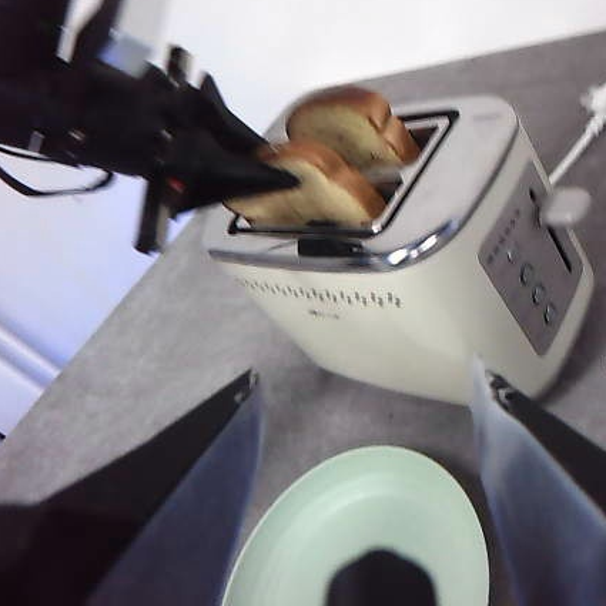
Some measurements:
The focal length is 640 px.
### Figure out whether the toaster at (402, 307) lies left or right of the hand. Tell me briefly.
Looks like right.

### Estimate the sideways and vertical offset of the plate at (318, 522) from the gripper's line of sight. Tell me briefly.
The move is 4cm to the left and 29cm down.

### Would a 19cm advance of the TCP along its approach vector fall short of the plate at (318, 522)? True or false?
true

### How much approach distance remains between the fingertips and the toaster at (402, 307)? Tell me briefly.
Approx. 24cm.

